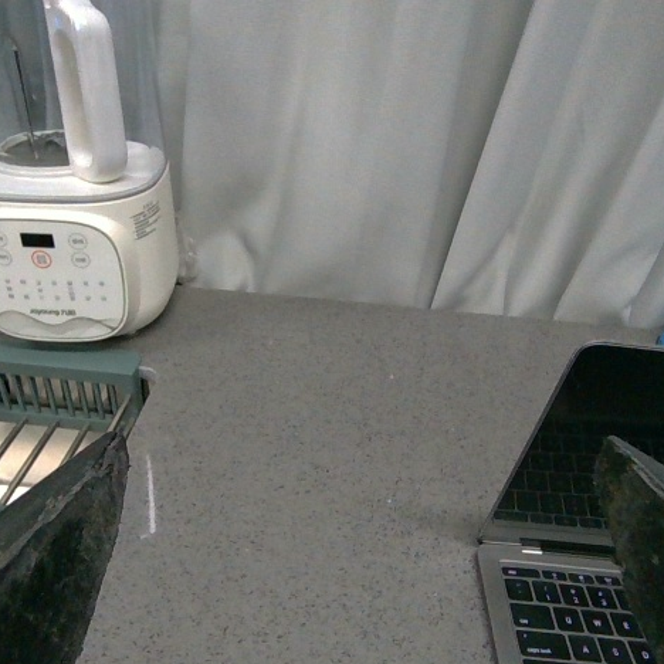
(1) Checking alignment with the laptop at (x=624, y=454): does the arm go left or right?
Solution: right
